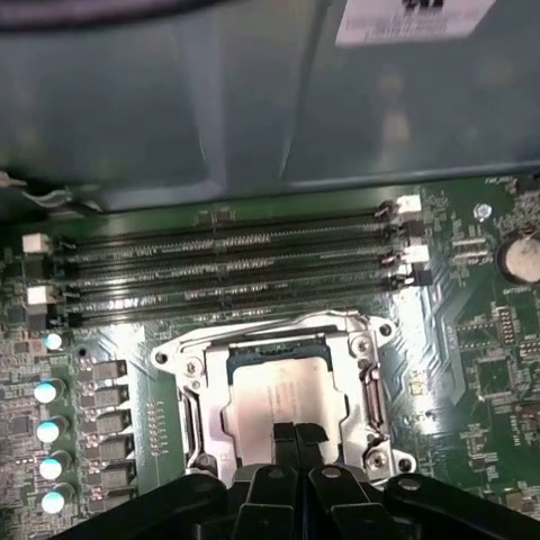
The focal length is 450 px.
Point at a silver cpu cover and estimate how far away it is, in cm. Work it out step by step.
Pixel: (232, 399)
Opposite edges: (182, 420), (381, 392)
Span in pixels = sqrt((381 - 182)^2 + (420 - 392)^2) = 201 px
True span: about 8.1 cm
Depth = focal length * true span / span in pixels = 450 * 8.1 / 201 = 18.1 cm
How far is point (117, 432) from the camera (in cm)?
17.9
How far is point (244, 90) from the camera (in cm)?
11.1
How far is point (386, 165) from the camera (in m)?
0.18
